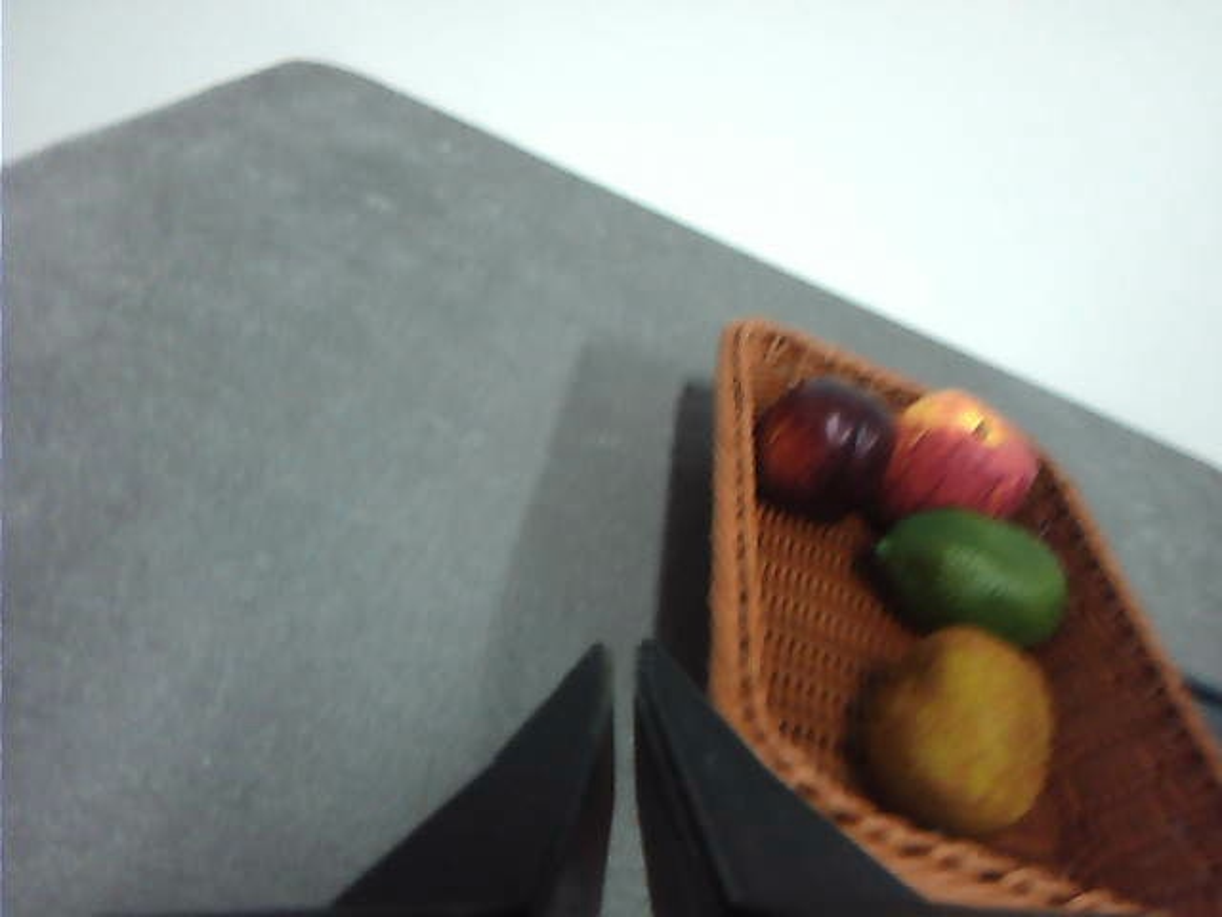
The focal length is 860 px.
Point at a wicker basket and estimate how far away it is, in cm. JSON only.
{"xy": [791, 631], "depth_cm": 34.4}
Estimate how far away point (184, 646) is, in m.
0.244
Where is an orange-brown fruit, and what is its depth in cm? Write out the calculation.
Position in the image: (957, 726)
Edge pixels: (913, 817), (1001, 641)
Span in the image = √((1001 - 913)² + (817 - 641)²) = 197 px
Actual span ≈ 6.9 cm
Depth = focal length · actual span / span in the image = 860 · 6.9 / 197 = 30.1 cm
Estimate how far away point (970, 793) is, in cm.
26.8
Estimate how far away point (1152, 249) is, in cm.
71.3
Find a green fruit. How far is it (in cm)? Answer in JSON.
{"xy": [976, 572], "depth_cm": 35.3}
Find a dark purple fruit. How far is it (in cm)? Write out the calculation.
Position in the image: (823, 444)
Edge pixels: (798, 510), (845, 383)
Span in the image = √((845 - 798)² + (510 - 383)²) = 135 px
Actual span ≈ 6.1 cm
Depth = focal length · actual span / span in the image = 860 · 6.1 / 135 = 38.9 cm
